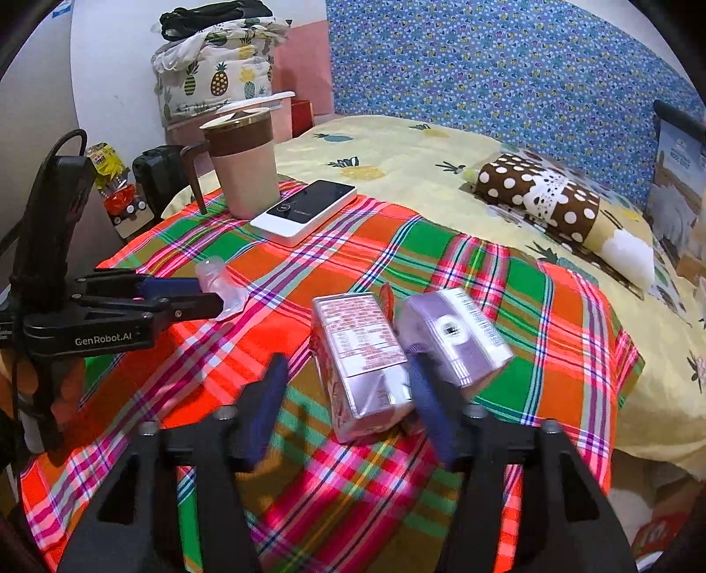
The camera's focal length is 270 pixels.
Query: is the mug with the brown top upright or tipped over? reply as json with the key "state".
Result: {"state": "upright"}
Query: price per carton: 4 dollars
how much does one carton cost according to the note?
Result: one carton costs 4 dollars.
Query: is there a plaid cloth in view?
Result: yes, there's a brightly coloured plaid cloth spread out in front.
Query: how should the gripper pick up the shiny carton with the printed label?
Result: close the jaws gently on its opposite sides so the carton doesn't get crushed.
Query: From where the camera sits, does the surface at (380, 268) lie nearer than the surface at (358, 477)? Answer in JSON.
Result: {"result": false}
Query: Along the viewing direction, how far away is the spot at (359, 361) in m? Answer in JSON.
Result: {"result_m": 0.134}
